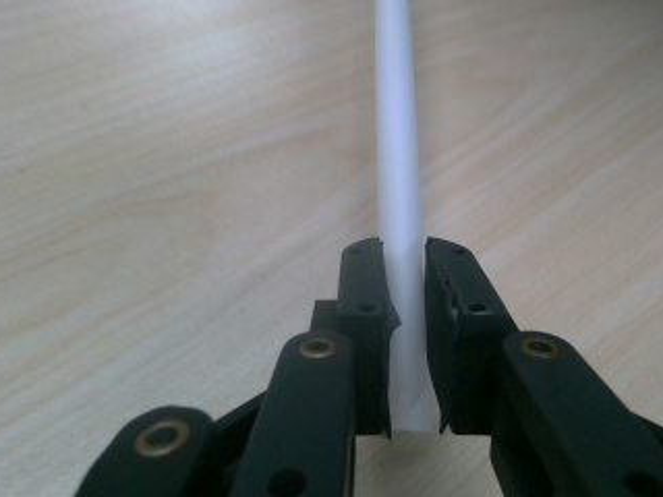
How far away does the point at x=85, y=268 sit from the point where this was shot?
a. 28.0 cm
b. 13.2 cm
b. 13.2 cm
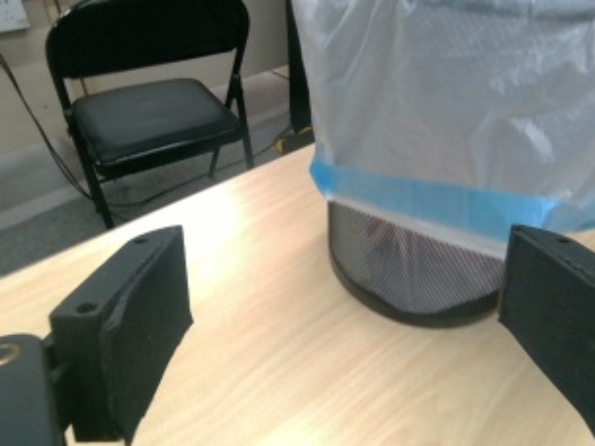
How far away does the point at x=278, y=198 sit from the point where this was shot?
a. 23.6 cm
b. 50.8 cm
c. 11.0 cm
b. 50.8 cm
